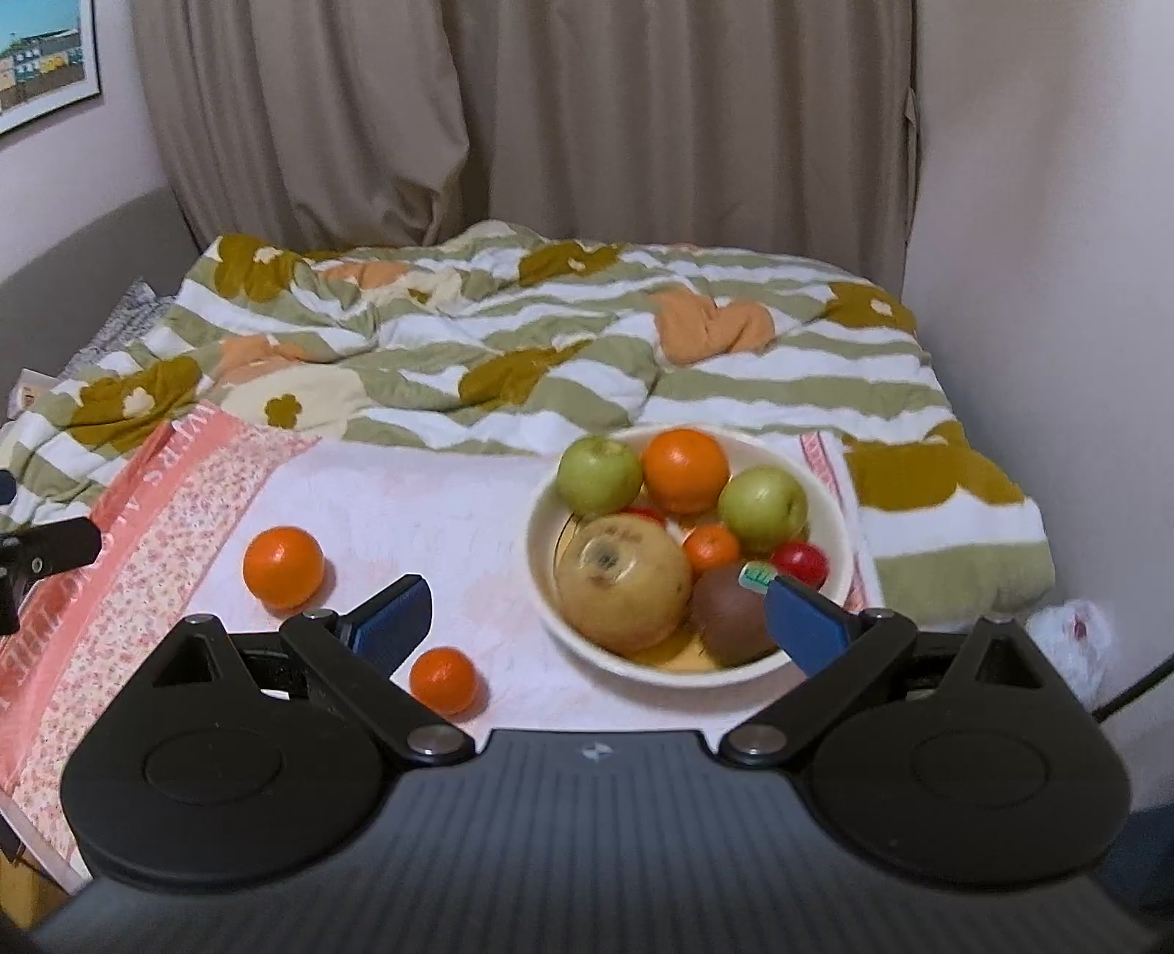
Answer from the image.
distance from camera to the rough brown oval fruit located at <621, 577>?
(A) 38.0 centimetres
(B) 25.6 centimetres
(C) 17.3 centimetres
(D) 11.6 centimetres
B
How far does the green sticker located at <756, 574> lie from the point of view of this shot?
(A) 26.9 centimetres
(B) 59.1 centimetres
A
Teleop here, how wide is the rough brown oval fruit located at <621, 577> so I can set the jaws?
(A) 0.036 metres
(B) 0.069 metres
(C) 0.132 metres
B
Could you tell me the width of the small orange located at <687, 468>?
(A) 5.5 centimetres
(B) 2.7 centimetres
A
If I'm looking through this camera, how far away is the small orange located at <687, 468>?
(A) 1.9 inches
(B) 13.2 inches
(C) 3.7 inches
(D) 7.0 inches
B
